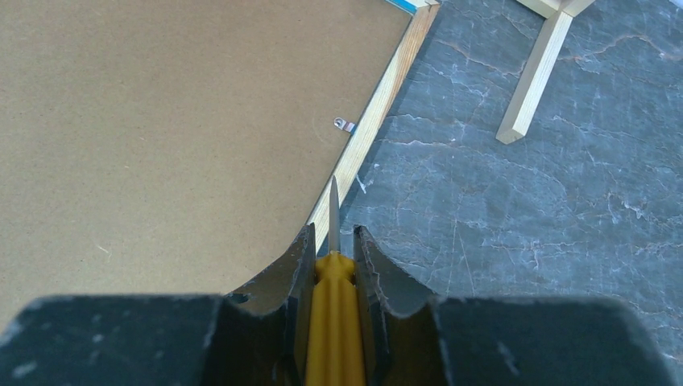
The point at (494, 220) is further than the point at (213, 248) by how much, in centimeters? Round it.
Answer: Approx. 5 centimeters
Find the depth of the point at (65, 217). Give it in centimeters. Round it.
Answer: Approx. 22 centimeters
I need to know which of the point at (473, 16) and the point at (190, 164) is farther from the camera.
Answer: The point at (473, 16)
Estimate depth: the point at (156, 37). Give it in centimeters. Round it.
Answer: Approx. 25 centimeters
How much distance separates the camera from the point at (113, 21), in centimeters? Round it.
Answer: Approx. 24 centimeters
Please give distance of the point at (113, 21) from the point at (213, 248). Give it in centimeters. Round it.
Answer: Approx. 18 centimeters
